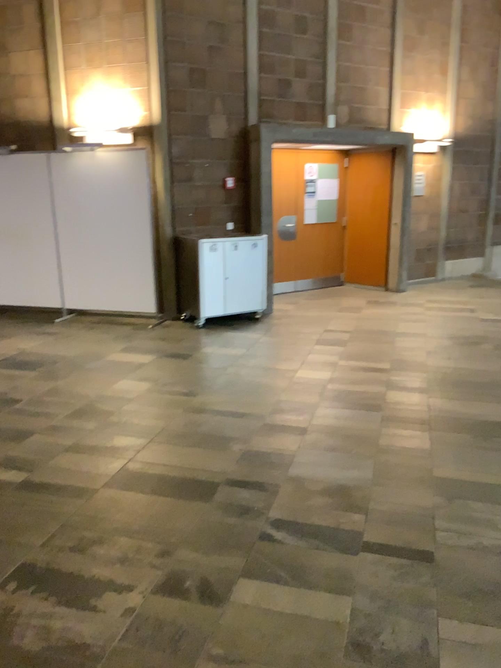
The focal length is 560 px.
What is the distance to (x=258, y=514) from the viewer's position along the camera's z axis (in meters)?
2.67

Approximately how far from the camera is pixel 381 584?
2.18m

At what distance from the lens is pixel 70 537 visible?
2506 mm

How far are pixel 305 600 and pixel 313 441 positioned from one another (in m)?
1.40

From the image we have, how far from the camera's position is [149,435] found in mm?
3547

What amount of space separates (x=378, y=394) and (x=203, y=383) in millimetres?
1374

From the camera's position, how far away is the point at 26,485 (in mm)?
2953

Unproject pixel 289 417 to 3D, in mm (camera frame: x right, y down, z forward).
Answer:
(260, 584, 3812)

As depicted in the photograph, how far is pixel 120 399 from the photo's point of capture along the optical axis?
13.7 ft

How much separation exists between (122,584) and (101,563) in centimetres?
17

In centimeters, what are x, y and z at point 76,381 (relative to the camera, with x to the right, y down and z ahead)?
(-145, 40, 459)

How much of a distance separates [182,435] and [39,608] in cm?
154

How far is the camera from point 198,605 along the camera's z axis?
2.09 m

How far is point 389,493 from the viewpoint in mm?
2834

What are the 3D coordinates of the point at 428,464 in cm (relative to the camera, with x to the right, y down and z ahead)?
(99, 74, 313)

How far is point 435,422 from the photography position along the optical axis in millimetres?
3691

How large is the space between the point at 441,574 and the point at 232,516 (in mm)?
952

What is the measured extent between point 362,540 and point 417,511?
1.23ft
